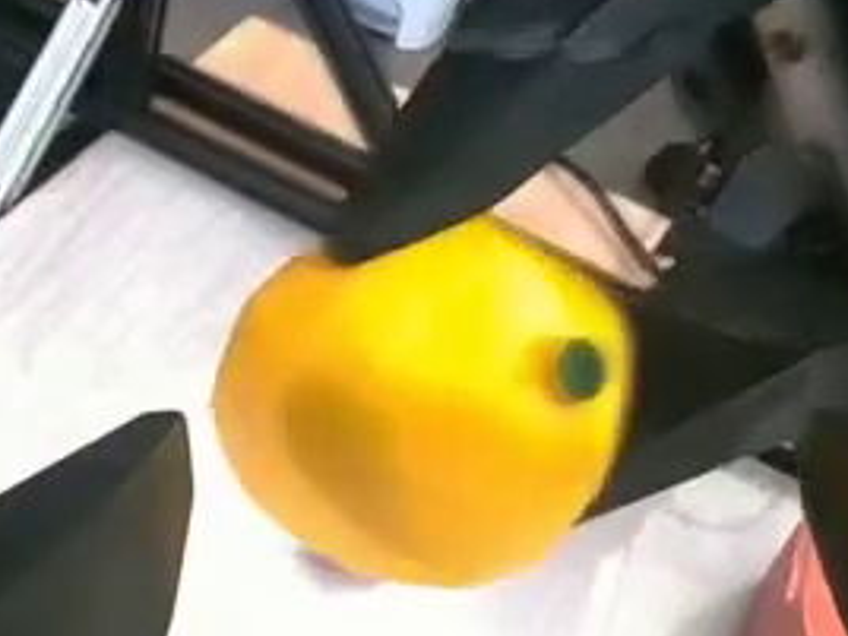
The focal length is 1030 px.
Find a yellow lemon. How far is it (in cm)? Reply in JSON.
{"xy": [425, 378], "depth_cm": 10.5}
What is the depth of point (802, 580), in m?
0.45
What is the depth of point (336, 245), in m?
0.12
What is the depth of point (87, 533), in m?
0.08
